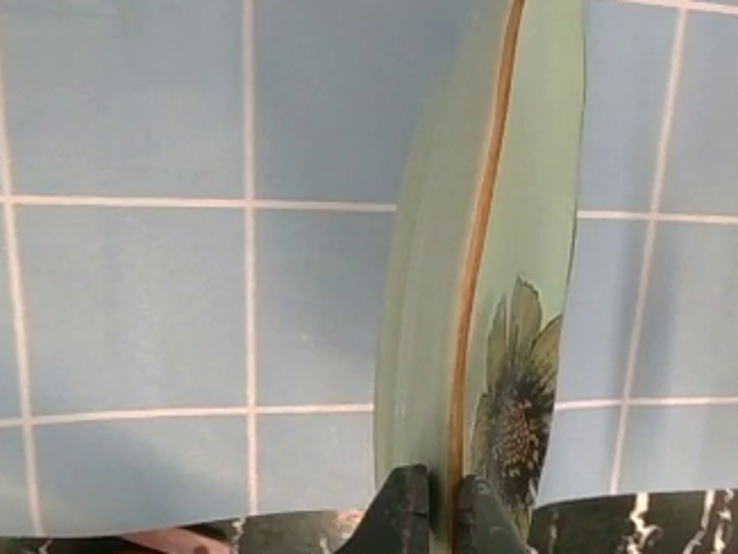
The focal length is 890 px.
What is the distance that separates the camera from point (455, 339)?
14.0 cm

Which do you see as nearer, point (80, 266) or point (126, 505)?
point (80, 266)

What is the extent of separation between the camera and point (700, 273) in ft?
1.205

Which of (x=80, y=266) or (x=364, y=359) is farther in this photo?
(x=364, y=359)

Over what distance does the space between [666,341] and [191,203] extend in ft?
0.667

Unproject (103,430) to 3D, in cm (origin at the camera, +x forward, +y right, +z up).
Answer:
(34.9, -10.2, -6.0)

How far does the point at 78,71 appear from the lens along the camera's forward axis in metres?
0.318

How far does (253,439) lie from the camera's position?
0.358 m

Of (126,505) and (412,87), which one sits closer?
(412,87)

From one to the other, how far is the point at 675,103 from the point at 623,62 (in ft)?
0.091

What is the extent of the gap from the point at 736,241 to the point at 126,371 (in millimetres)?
254

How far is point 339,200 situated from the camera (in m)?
0.340

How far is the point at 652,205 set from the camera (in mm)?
357

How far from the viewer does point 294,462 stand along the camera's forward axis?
36.3cm

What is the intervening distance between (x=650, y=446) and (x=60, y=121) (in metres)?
0.273

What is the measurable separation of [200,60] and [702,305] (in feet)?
0.736

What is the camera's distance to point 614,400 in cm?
37.6

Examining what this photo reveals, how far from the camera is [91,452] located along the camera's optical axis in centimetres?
35.1

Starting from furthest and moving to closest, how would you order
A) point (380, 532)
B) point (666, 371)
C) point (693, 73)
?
point (666, 371) > point (693, 73) > point (380, 532)

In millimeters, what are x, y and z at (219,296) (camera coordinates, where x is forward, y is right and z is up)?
(342, -56, -8)

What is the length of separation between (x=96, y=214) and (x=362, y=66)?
0.108m

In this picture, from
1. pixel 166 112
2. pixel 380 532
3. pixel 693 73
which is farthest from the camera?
pixel 693 73

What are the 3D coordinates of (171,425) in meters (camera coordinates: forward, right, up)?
(0.352, -0.077, -0.059)
